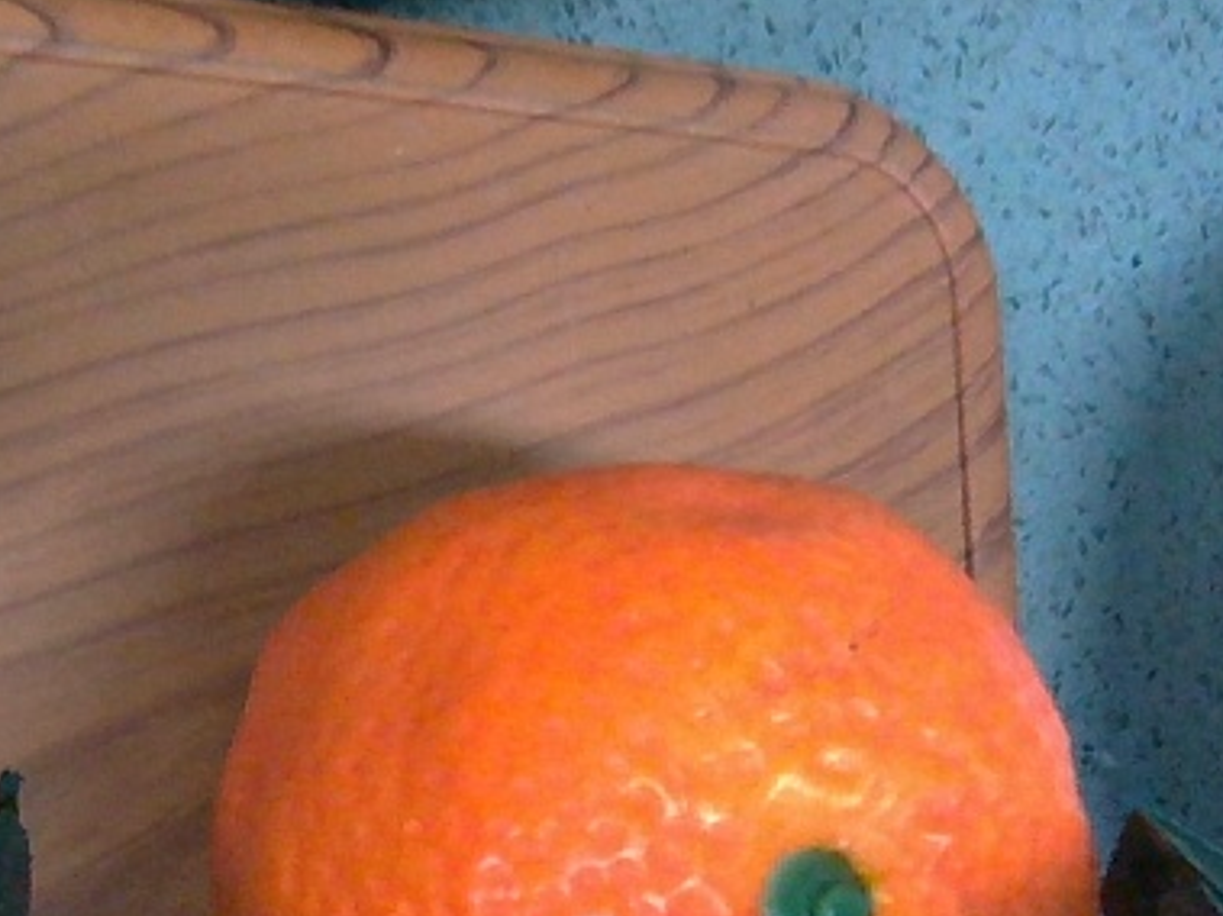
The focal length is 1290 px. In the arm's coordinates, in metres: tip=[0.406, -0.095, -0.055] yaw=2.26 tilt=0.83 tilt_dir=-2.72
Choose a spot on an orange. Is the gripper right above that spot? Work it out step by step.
Orange: at (611, 714)
Where the gripper would land: (564, 846)
Error right in the picture ≈ -0.004 m
Error up in the picture ≈ 0.006 m
Picture right, in the arm's axes = (cos(yaw), sin(yaw)) = (cos(2.26), sin(2.26)) = (-0.636, 0.772)
Picture up, in the arm's axes = (-sin(yaw), cos(yaw)) = (-0.772, -0.636)
Move = error right × picture right + error up × picture up = -0.004 × (-0.636, 0.772) + 0.006 × (-0.772, -0.636) = (-0.002, -0.007) m
New position = tip + move = (0.406, -0.095) + (-0.002, -0.007) = (0.404, -0.102) m
Length of the move = √((-0.002)² + (-0.007)²) = 0.007 m
Lined up (within 0.02 m)? 0.007 < 0.02, so yes
